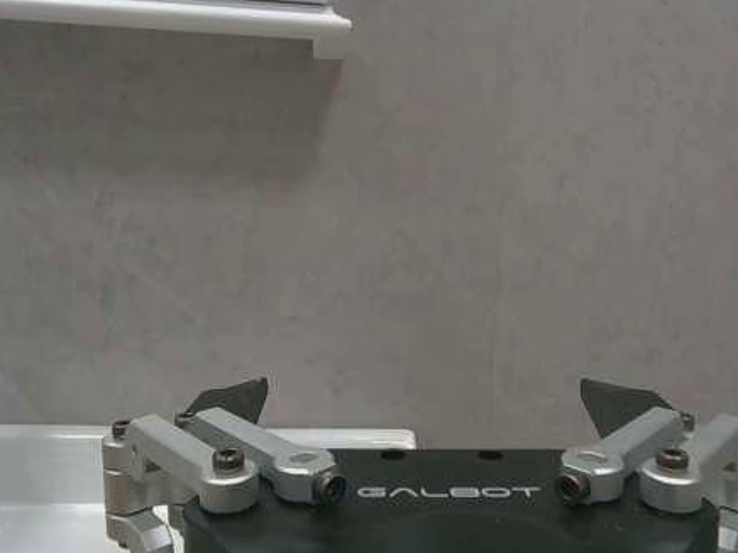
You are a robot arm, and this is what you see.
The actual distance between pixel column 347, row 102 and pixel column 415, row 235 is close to 0.14 m.
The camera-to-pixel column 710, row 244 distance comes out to 0.65 m.
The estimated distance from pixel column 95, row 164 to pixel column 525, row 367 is 0.46 m.
